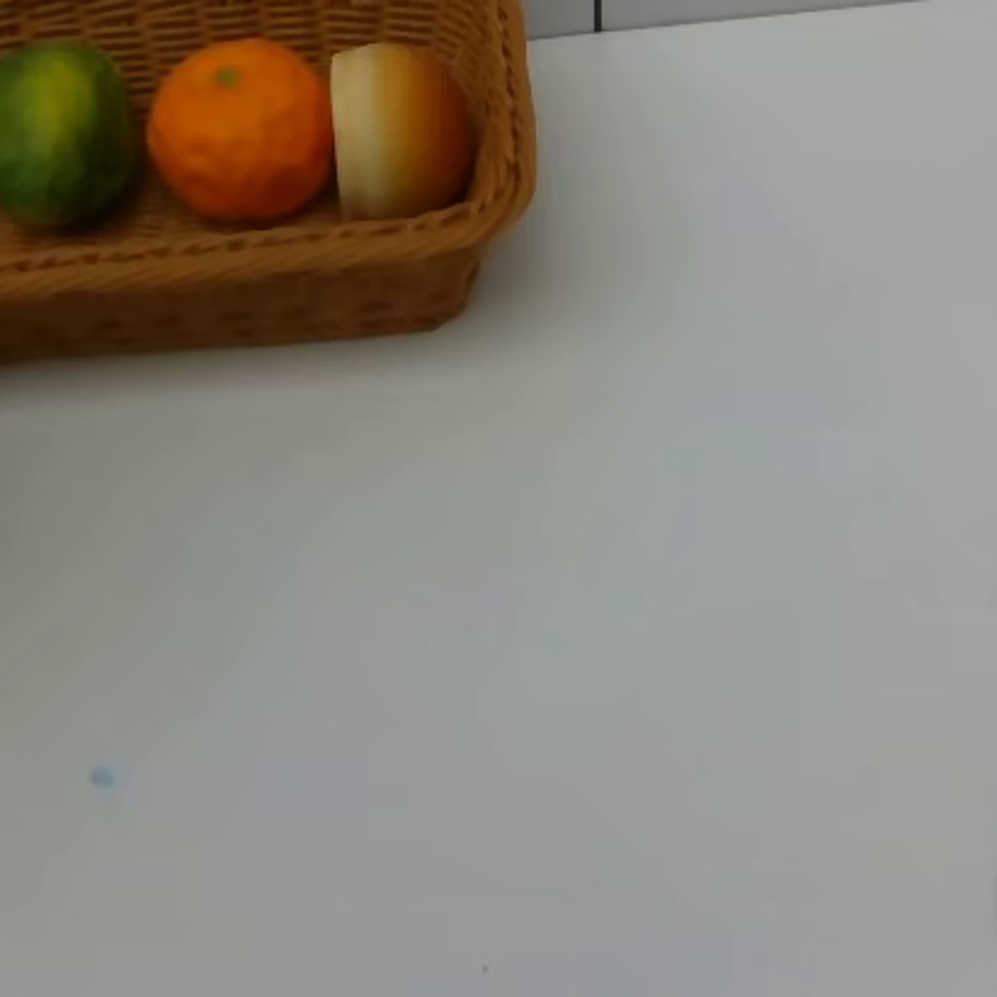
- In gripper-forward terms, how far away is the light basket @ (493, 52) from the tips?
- 41.5 centimeters.
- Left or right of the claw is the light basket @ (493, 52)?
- Right.
